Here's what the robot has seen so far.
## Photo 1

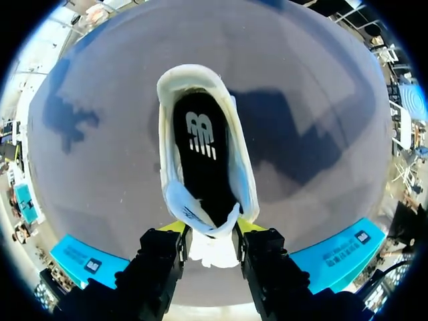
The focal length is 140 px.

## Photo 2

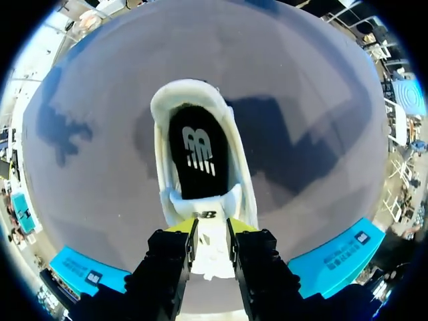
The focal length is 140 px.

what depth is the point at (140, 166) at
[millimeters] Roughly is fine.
195 mm
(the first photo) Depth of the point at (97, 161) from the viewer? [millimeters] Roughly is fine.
207 mm
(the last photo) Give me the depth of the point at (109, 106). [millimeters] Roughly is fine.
173 mm
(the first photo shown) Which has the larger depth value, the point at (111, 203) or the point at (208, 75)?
The point at (111, 203)
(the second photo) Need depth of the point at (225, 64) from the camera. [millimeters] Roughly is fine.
170 mm
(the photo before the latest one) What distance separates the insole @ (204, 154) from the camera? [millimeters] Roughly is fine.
167 mm
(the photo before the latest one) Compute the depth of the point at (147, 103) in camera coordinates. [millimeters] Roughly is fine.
187 mm
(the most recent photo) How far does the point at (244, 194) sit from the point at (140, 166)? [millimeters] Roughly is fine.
159 mm
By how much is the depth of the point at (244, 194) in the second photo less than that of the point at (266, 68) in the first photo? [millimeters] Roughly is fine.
60 mm
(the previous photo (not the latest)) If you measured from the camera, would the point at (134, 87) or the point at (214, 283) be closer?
The point at (134, 87)
